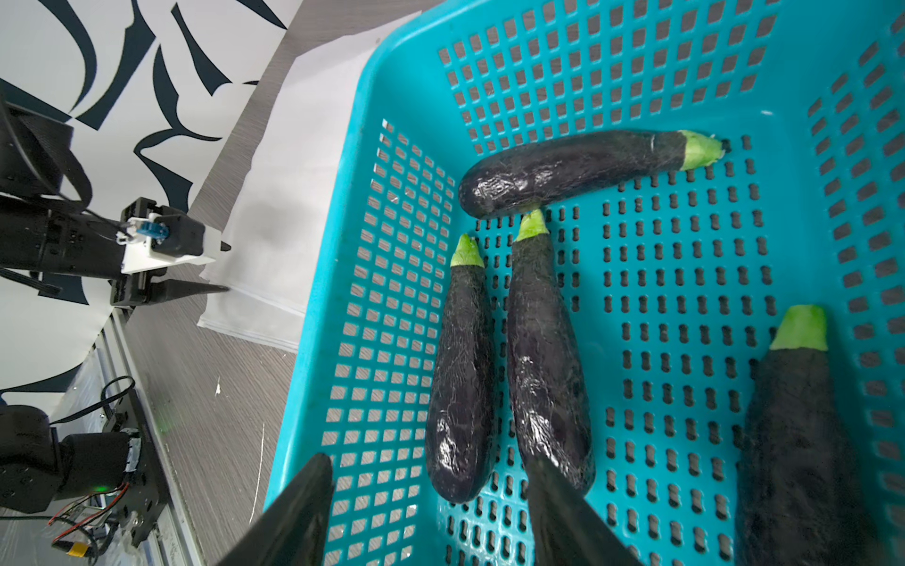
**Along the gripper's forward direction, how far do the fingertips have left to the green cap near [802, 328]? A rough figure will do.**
56 millimeters

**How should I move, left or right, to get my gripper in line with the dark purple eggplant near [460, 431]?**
right

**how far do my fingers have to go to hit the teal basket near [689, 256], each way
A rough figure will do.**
143 millimeters right, 21 millimeters up, 106 millimeters forward

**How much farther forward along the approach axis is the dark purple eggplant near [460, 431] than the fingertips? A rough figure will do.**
61 millimeters

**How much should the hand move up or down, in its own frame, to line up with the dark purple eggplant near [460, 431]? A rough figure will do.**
58 millimeters down

